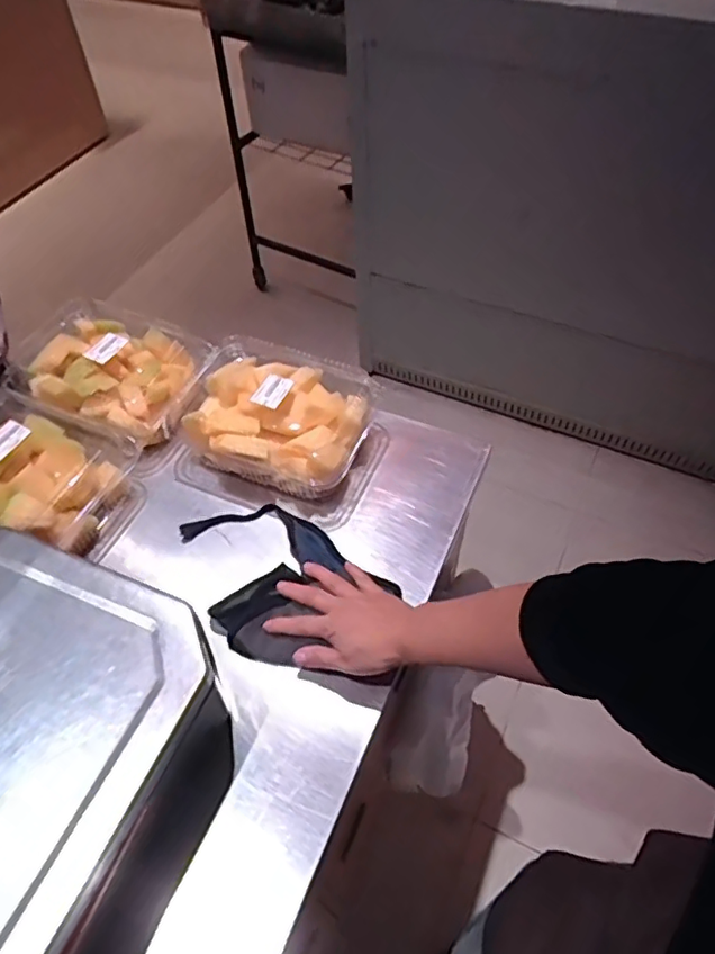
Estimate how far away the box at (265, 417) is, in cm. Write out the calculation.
Edge pixels: (202, 385), (362, 443)
Real size ≈ 21.0 cm
Size in the image = √((362 - 202)² + (443 - 385)²) = 170 px
Focal length ≈ 640 px
Depth = focal length × real size / size in the image = 640 × 21.0 / 170 = 79.1 cm
